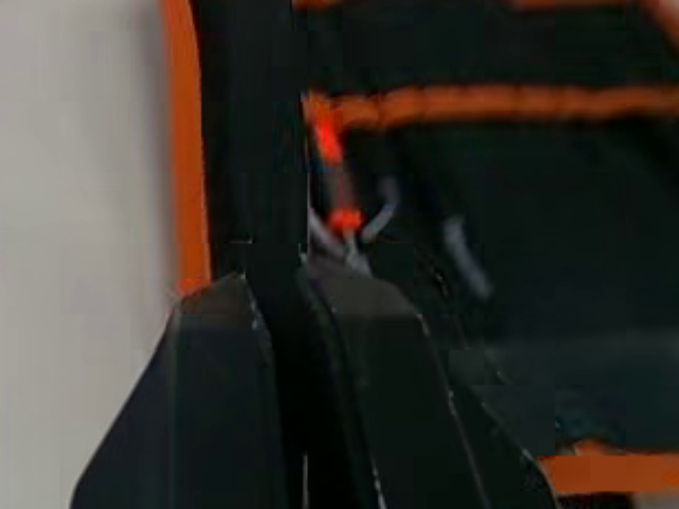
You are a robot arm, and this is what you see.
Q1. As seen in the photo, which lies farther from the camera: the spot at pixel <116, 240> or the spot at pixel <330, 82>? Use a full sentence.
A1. Out of the spot at pixel <116, 240> and the spot at pixel <330, 82>, the one further from the camera is the spot at pixel <330, 82>.

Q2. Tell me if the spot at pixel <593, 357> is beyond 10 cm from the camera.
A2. Yep

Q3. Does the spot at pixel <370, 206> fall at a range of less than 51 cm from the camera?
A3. Yep

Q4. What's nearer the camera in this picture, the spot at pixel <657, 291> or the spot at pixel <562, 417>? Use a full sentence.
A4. Between the spot at pixel <657, 291> and the spot at pixel <562, 417>, the one more in the foreground is the spot at pixel <562, 417>.

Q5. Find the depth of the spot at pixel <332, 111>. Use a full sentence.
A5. From the lens, the spot at pixel <332, 111> is about 29.6 cm away.

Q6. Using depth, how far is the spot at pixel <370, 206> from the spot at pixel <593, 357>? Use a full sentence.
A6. The distance separating the spot at pixel <370, 206> and the spot at pixel <593, 357> is roughly 7.7 cm.

